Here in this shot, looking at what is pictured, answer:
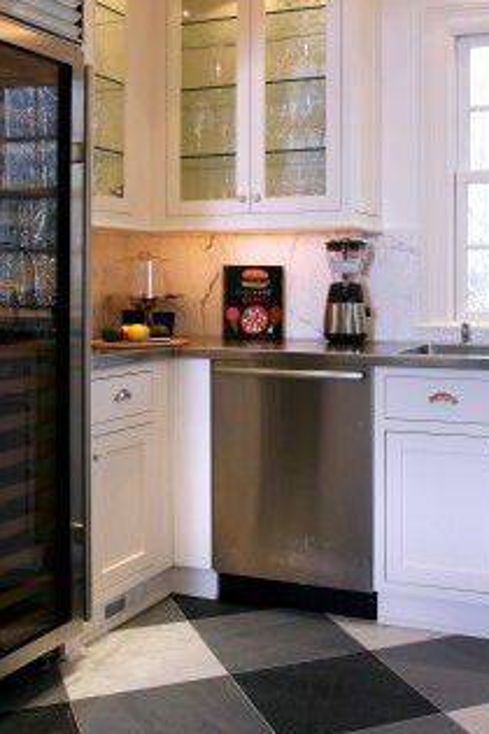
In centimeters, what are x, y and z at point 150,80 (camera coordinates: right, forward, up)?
(-39, 368, 122)

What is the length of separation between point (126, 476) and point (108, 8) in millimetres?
1838

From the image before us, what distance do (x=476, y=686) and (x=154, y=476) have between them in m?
1.32

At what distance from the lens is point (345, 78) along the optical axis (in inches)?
133

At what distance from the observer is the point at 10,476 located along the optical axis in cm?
261

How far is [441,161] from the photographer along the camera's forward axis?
3667 mm

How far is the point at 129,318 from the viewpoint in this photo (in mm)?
3796

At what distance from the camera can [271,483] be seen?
324 centimetres

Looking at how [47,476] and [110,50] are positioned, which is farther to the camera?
[110,50]

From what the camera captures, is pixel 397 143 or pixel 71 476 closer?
pixel 71 476

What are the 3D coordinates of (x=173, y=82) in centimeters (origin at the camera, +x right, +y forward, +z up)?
(-30, 368, 121)

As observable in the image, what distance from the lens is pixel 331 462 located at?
314 cm

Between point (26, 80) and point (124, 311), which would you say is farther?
point (124, 311)

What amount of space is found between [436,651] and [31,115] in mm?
2099

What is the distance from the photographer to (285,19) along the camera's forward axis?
3.48m

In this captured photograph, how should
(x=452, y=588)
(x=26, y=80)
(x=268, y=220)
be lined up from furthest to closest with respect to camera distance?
1. (x=268, y=220)
2. (x=452, y=588)
3. (x=26, y=80)

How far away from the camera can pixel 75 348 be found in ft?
9.01

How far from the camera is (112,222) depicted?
3.44 meters

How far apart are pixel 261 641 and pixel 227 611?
31 centimetres

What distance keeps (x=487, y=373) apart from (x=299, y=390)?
0.67 meters

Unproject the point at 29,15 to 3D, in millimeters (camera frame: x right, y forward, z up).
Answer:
(-604, 2464, 996)

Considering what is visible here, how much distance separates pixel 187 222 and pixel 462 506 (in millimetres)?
1623

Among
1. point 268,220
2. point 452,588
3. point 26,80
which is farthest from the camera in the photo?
point 268,220
